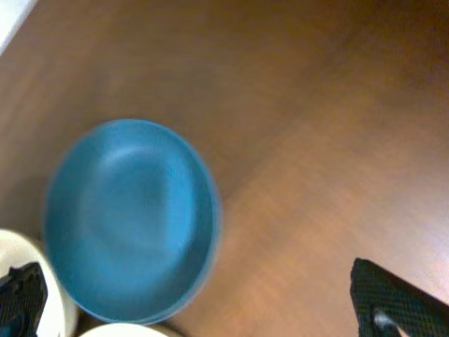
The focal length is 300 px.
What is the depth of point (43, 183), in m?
0.407
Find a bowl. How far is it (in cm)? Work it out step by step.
Pixel: (132, 230)
Edge pixels: (45, 215), (219, 228)
Size in the image = sqrt((219 - 45)^2 + (228 - 215)^2) = 174 px
Physical size ≈ 19.6 cm
Depth = focal length * physical size / size in the image = 300 * 19.6 / 174 = 33.8 cm
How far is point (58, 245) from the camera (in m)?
0.338
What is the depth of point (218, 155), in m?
0.326
